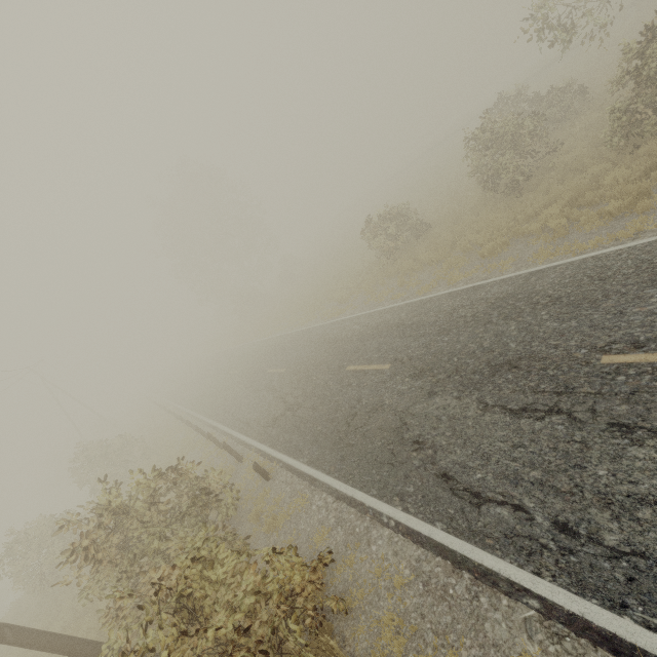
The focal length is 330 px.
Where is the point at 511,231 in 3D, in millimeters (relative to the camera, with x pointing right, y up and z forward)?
(6432, 3405, 11531)

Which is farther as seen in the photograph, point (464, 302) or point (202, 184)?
point (202, 184)

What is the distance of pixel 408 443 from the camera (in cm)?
707

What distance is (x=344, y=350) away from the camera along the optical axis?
42.9 feet

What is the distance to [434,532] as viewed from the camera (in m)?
5.32

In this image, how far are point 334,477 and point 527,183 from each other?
1430cm

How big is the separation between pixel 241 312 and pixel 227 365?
12.4 meters

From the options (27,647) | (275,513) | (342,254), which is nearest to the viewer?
(27,647)

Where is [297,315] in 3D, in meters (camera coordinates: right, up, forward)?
(-2.36, 0.97, 24.81)

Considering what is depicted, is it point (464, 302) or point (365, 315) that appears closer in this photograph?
point (464, 302)

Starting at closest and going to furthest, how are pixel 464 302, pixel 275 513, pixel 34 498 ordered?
pixel 275 513 → pixel 464 302 → pixel 34 498

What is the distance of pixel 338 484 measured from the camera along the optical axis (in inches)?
302

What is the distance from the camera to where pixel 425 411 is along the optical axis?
742 centimetres

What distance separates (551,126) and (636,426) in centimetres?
2016

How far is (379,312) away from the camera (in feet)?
45.7

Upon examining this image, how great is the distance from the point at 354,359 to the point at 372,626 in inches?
299

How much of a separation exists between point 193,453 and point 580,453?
1657 centimetres

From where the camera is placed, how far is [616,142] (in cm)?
1012

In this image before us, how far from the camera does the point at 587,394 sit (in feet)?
17.2

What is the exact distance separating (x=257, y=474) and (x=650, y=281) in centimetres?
1113

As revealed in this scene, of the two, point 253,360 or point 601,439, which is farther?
point 253,360

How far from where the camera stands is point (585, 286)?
7.09 metres
